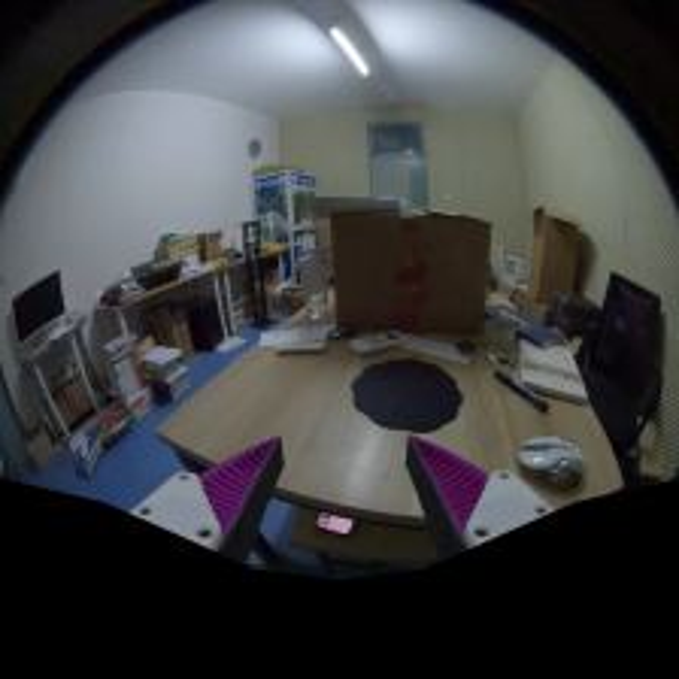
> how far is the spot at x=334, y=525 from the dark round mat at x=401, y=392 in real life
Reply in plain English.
The spot at x=334, y=525 lies at a distance from the dark round mat at x=401, y=392 of about 1.1 feet.
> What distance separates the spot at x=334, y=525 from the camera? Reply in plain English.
The camera sees the spot at x=334, y=525 at a depth of 1.5 feet.
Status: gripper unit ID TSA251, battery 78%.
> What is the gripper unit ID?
The gripper unit ID is TSA251.
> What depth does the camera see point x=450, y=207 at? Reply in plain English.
The camera is separated from point x=450, y=207 by 10.4 feet.
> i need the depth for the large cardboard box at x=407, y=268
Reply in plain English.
Relative to the camera, the large cardboard box at x=407, y=268 sits at a depth of 2.1 feet.
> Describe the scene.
A gripper with purple ribbed jaws faces a wooden desk in a cluttered office. The desk holds a dark mat with a wavy edge, a big cardboard box, a mouse and papers. Shelves, stacks of books and screens stand around the room, which has a blue floor.
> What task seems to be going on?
An open two-jaw gripper is held in front of a desk, perhaps about to pick something up, but the exact task isn't clear.
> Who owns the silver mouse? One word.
Unknown
